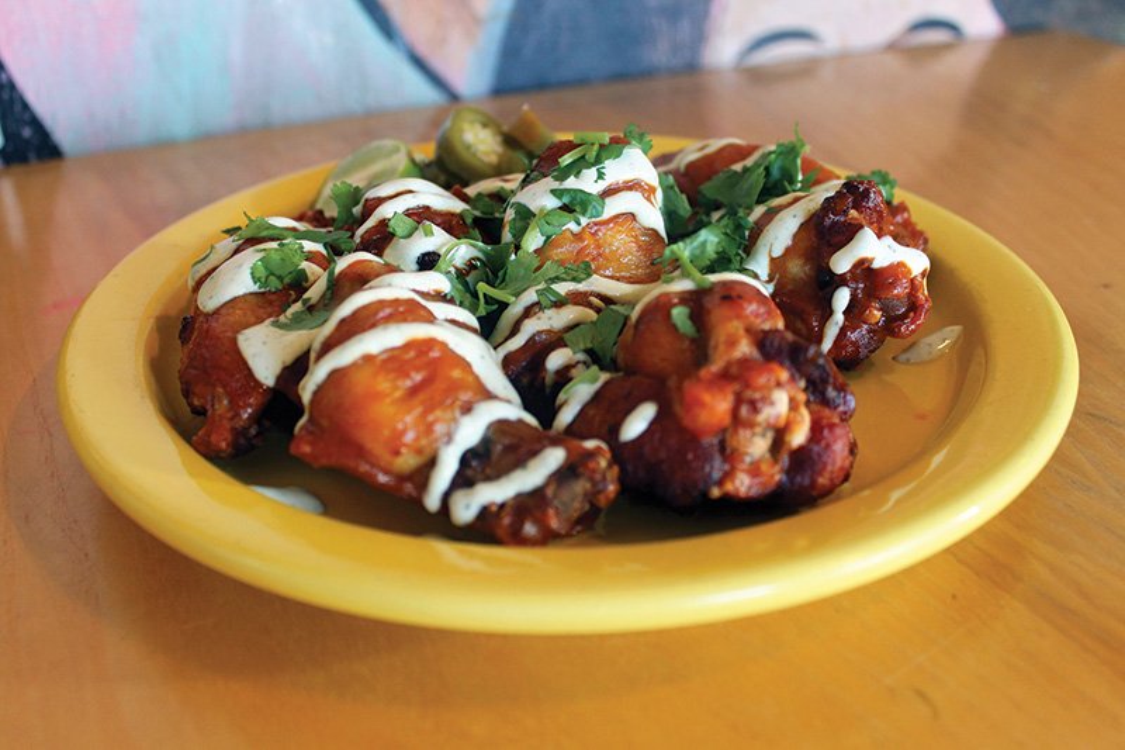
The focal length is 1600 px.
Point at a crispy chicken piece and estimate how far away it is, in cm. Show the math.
Location: (695, 396)
Edges: (498, 337), (852, 441)
Apparent span = √((852 − 498)² + (441 − 337)²) = 369 px
Actual span ≈ 8.0 cm
Depth = focal length × actual span ÷ apparent span = 1600 × 8.0 ÷ 369 = 34.7 cm
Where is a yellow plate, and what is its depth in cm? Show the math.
Location: (636, 546)
Edges: (94, 469), (1044, 462)
Apparent span = √((1044 − 94)² + (469 − 462)²) = 950 px
Actual span ≈ 20.4 cm
Depth = focal length × actual span ÷ apparent span = 1600 × 20.4 ÷ 950 = 34.4 cm
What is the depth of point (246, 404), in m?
0.374
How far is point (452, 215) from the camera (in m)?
0.432
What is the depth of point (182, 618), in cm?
34.6
